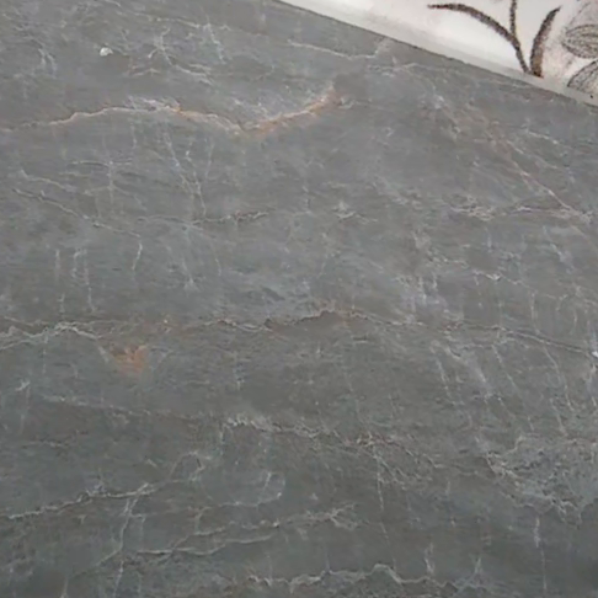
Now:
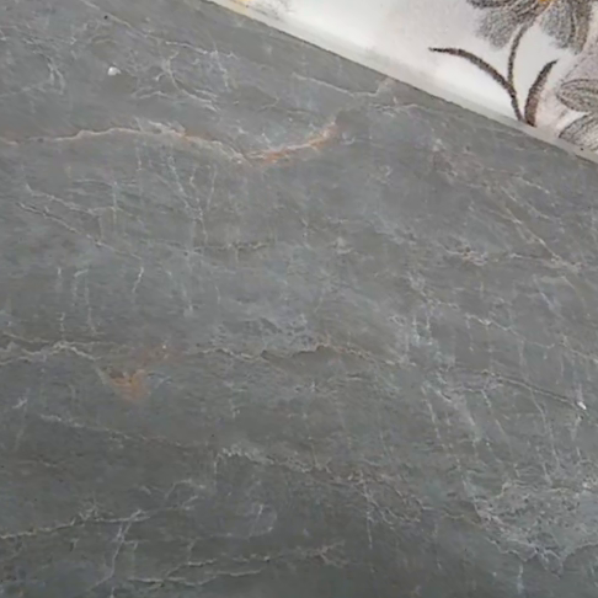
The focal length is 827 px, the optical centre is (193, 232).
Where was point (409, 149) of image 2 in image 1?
[410, 108]
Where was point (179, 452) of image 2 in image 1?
[184, 424]
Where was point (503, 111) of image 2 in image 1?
[508, 63]
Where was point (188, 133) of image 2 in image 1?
[183, 108]
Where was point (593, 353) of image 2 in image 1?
out of view
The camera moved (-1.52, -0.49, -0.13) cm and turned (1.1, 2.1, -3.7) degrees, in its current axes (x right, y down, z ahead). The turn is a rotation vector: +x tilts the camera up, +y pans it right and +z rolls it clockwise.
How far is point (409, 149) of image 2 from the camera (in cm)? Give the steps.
In image 1: (410, 108)
Lens distortion: small, but non-square pixels can throw off triangulation
Depth by eye: about 51.1 cm
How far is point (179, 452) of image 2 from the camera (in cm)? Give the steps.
In image 1: (184, 424)
Lens distortion: small, but non-square pixels can throw off triangulation
Depth by eye: about 34.4 cm
